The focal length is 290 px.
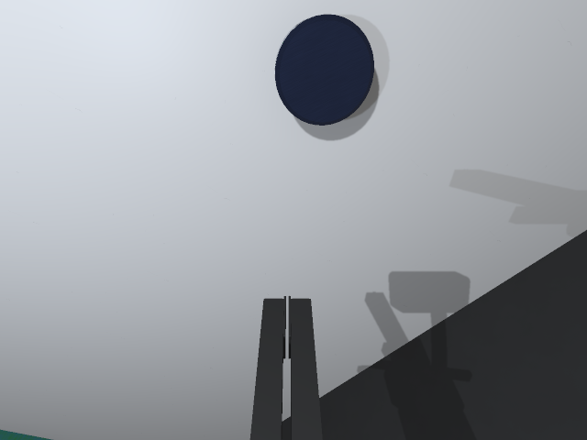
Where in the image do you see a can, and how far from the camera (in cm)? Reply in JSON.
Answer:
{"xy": [324, 69], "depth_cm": 24.0}

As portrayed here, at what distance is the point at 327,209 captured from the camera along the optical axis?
35.8 centimetres

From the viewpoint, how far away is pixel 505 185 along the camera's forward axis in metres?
0.350

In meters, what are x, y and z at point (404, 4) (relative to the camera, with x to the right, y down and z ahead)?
(0.095, -0.185, 0.246)

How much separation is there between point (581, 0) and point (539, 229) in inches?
10.32

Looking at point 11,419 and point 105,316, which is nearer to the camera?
point 105,316

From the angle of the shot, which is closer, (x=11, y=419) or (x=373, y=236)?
(x=373, y=236)

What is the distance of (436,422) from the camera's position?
50.5 cm

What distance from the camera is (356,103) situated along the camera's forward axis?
0.839ft

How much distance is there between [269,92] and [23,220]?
1.095ft

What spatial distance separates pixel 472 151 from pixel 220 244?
12.71 inches

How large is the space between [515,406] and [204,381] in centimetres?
53.0

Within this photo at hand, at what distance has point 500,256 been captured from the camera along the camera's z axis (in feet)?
1.364

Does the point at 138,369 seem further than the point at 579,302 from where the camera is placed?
Yes

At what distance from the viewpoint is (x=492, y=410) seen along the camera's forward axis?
451mm

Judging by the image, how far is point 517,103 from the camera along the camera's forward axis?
0.973ft

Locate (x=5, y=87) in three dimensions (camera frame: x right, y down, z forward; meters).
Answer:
(-0.267, -0.123, 0.267)

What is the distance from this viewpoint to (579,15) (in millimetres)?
256
